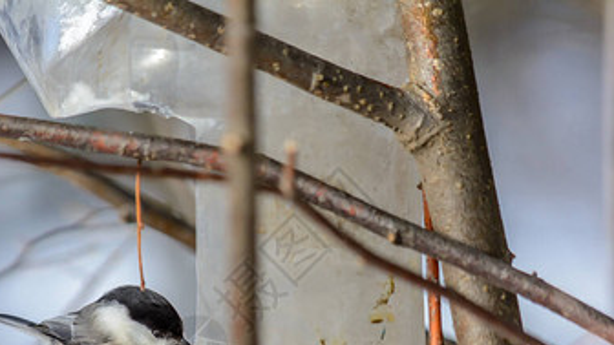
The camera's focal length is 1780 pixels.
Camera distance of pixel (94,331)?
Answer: I'd estimate 96.7 cm.
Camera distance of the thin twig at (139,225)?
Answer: I'd estimate 78.0 cm.
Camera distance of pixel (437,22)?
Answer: I'd estimate 81.5 cm.
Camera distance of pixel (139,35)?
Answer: I'd estimate 85.1 cm.
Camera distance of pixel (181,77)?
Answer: I'd estimate 85.6 cm.
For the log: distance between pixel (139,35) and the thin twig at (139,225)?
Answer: That's roughly 11.7 cm.
